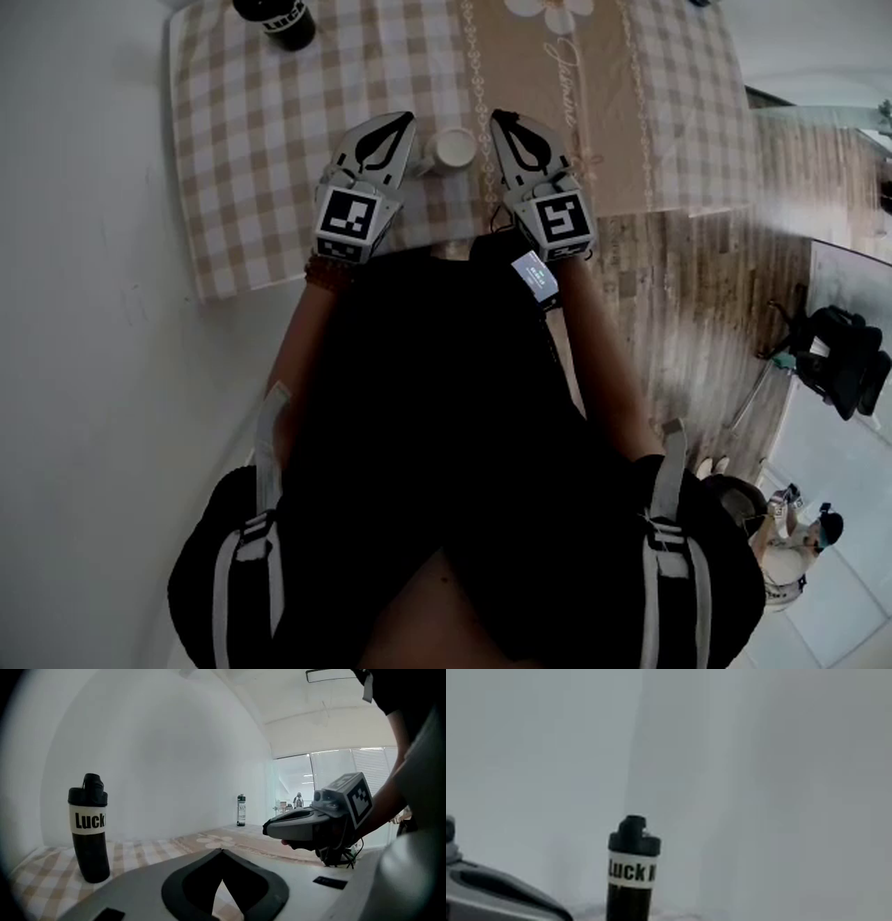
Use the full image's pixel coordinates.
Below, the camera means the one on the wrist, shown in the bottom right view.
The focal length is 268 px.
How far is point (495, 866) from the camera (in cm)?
50.9
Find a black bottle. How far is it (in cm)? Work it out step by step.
Pixel: (634, 886)
Opposite edges: (608, 881), (653, 883)
Apparent size = √((653 - 608)² + (883 - 881)²) = 45 px
Physical size ≈ 7.1 cm
Depth = focal length × physical size / apparent size = 268 × 7.1 / 45 = 42.3 cm
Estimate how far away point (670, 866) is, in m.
0.670
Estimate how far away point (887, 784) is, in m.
0.425
